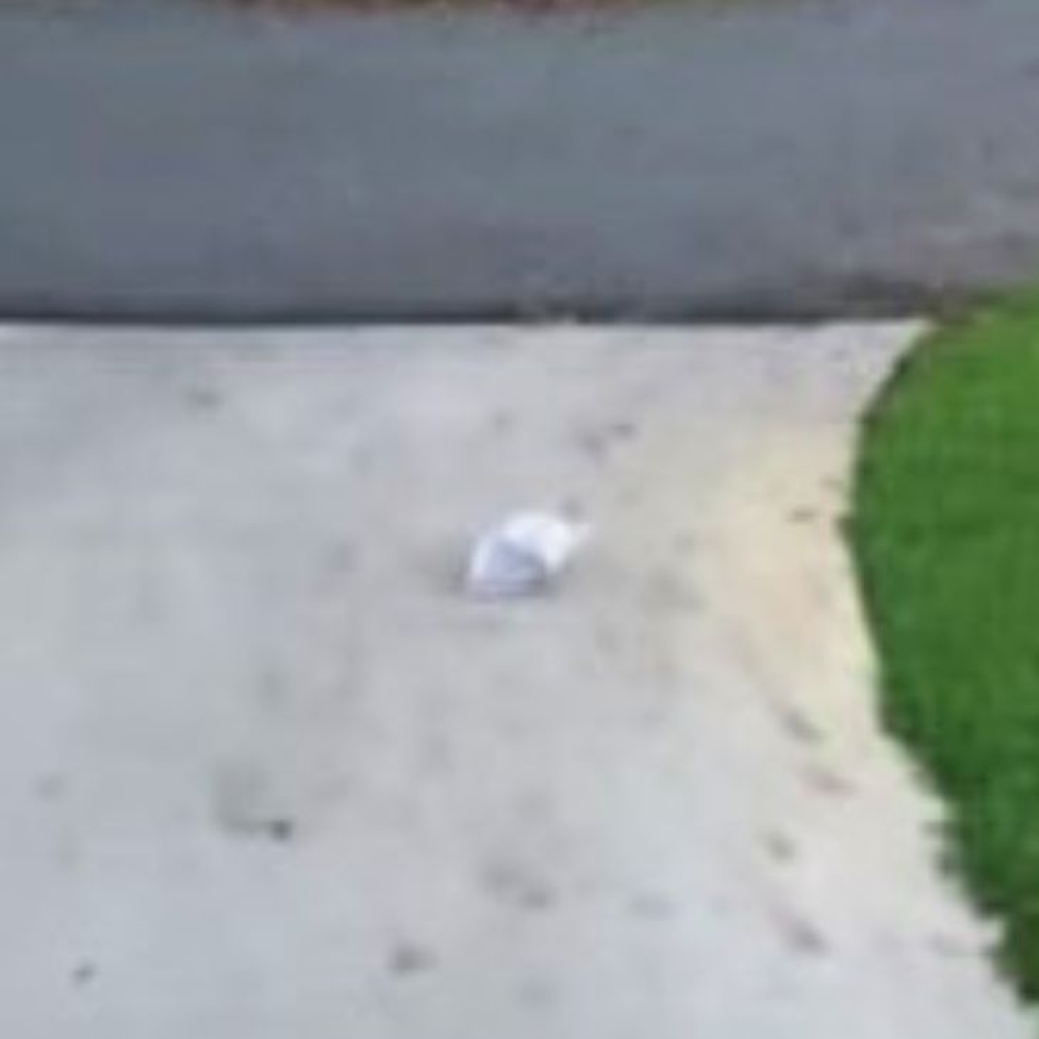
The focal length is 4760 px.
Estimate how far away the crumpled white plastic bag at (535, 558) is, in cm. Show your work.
Edge pixels: (471, 550), (580, 549)
Physical size: about 16.7 cm
Size in pixels = sqrt((580 - 471)^2 + (550 - 549)^2) = 109 px
Distance from the camera = focal length * physical size / size in pixels = 4760 * 16.7 / 109 = 729.3 cm
